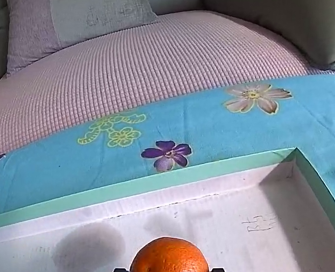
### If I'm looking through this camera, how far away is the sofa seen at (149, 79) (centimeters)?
42.8 centimeters.

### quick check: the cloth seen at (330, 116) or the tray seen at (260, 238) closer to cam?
The tray.

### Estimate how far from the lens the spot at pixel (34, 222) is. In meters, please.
0.215 meters.

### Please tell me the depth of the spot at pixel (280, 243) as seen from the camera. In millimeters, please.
176 millimeters.

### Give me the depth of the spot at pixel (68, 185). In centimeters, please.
26.6 centimeters.

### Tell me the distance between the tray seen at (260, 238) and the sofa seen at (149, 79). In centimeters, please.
30.5 centimeters.

